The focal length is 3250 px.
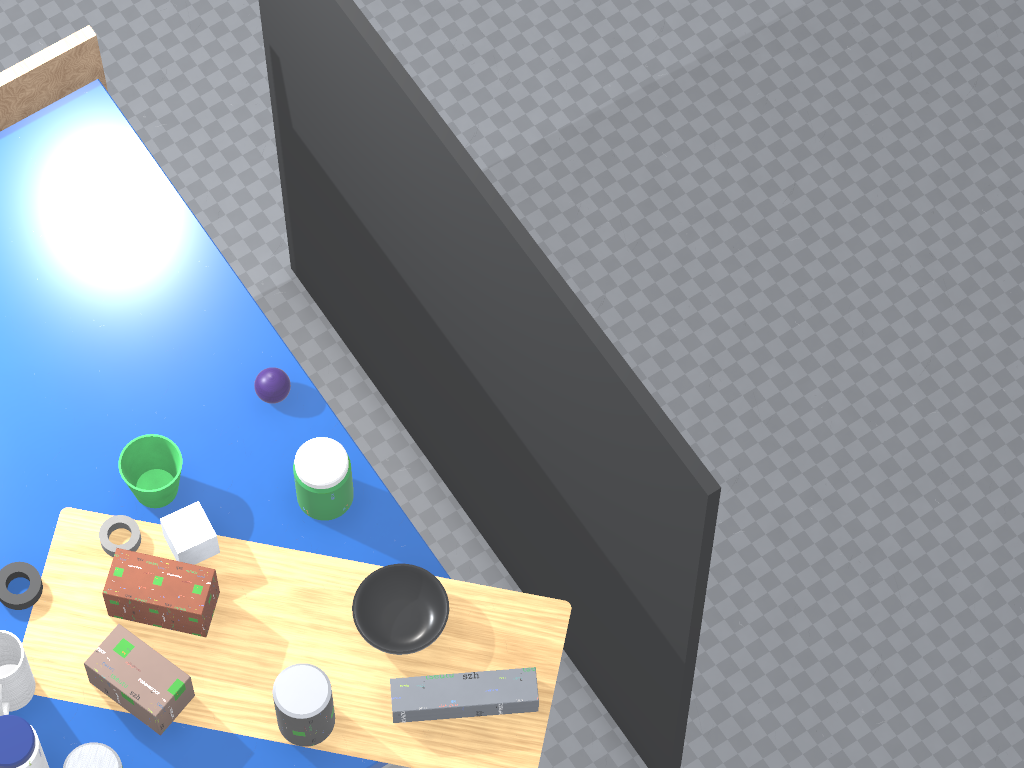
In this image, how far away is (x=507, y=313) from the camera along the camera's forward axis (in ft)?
14.523

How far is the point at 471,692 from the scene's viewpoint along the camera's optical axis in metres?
4.152

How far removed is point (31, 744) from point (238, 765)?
285 millimetres

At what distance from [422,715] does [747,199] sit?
5.358 ft

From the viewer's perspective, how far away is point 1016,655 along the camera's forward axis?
5.155 metres

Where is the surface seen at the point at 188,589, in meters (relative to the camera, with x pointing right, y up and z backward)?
(-0.415, -0.264, -4.175)

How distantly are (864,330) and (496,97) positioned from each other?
2.498ft

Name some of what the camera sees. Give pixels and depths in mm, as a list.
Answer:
- box (161, 592): 4173 mm

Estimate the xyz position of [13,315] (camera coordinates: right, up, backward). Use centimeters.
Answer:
(-68.0, 9.3, -443.8)

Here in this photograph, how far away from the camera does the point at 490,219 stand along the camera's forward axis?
426.3cm

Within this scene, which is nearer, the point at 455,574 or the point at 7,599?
the point at 7,599

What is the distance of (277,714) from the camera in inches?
161.77

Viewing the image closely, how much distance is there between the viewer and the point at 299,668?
4092 mm

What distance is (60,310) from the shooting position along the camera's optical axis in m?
4.442

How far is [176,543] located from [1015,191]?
6.275 feet

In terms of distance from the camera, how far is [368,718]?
13.712ft

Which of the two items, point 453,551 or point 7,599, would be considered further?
point 453,551
